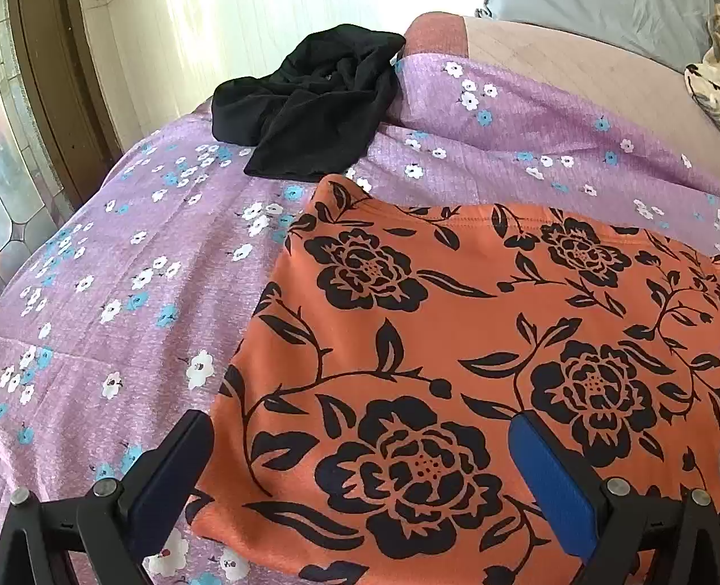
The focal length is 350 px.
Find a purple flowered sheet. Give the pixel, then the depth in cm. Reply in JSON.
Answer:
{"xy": [105, 291], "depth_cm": 26.9}

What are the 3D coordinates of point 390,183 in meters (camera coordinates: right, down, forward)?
(0.031, -0.112, 0.346)

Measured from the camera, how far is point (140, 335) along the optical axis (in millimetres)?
223

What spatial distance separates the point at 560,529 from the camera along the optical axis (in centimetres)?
6.4

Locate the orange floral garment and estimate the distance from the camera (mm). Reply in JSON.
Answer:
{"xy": [502, 377], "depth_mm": 158}

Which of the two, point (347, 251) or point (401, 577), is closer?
point (401, 577)

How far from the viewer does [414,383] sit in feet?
0.523

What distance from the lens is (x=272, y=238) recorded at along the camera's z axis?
289 millimetres

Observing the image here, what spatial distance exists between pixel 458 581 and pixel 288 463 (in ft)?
0.283

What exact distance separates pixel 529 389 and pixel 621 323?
0.090 meters

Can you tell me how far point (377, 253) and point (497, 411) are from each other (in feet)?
0.416

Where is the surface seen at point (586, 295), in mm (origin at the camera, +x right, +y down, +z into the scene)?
(149, 0, 196)

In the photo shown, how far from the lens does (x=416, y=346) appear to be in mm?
174

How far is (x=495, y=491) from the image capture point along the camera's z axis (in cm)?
12.1

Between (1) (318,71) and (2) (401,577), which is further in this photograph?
(1) (318,71)

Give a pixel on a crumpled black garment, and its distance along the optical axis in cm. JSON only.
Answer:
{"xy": [309, 99], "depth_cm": 39.0}

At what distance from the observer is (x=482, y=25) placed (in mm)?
397

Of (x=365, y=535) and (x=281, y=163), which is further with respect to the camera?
(x=281, y=163)

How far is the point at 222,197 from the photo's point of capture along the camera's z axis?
358 millimetres

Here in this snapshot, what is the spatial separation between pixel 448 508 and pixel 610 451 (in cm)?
8.1
